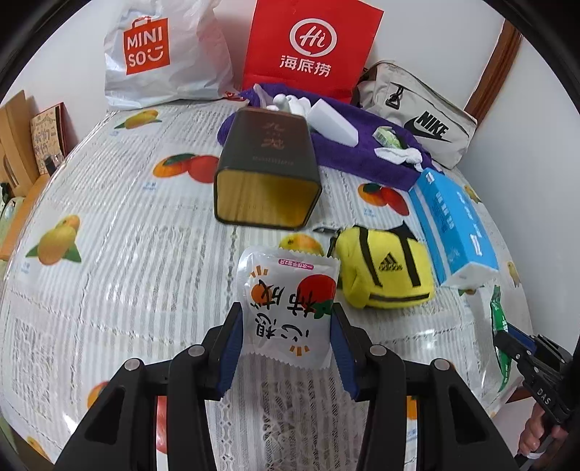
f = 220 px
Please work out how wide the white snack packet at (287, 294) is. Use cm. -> roughly 4.8 cm
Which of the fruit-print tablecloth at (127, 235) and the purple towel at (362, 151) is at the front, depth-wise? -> the fruit-print tablecloth
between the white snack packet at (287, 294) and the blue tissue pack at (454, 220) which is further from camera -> the blue tissue pack
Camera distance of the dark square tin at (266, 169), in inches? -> roughly 5.8 in
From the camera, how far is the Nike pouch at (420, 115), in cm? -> roughly 36.1 cm
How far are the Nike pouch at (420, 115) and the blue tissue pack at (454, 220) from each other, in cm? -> roughly 33.3 cm
